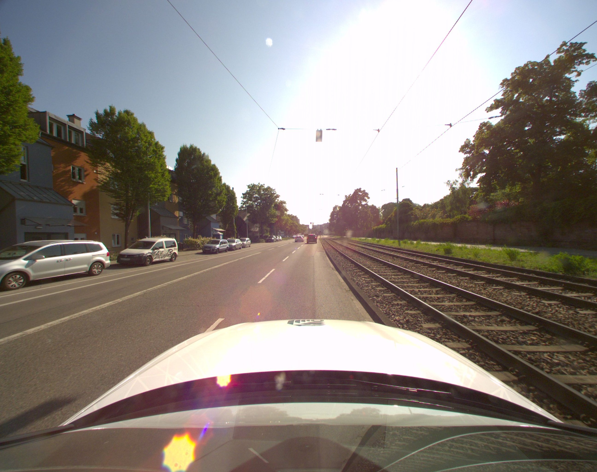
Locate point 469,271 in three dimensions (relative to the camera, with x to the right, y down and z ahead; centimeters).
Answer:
(638, 139, 853)

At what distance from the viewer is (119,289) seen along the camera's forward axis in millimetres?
6910

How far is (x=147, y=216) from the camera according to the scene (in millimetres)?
23735

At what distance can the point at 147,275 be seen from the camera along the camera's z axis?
9737 millimetres

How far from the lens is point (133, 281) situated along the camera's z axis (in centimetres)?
843

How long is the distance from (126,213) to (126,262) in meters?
7.82

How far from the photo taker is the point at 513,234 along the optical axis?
17.0 meters

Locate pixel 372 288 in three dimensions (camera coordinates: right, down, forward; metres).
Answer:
(1.97, 1.49, 6.30)

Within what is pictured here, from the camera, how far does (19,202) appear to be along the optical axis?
12.6m

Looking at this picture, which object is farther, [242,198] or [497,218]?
[242,198]

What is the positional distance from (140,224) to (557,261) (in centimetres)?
3047

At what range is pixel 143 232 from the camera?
23823 millimetres

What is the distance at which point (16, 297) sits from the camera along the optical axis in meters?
6.81

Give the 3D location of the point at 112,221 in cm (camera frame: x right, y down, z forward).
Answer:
(-1789, -125, 2101)

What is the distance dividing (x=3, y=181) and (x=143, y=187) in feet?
22.8

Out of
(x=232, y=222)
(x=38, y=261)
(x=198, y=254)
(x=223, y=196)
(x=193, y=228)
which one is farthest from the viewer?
(x=232, y=222)

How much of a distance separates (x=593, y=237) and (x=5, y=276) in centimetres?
2682

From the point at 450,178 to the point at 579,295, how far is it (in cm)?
5007

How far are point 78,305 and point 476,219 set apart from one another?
1043 inches

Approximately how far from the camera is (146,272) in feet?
35.8

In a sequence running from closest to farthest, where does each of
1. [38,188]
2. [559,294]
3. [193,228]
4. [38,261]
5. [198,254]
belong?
1. [559,294]
2. [38,261]
3. [38,188]
4. [198,254]
5. [193,228]

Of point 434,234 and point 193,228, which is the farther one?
point 193,228

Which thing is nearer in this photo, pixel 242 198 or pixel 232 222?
pixel 232 222
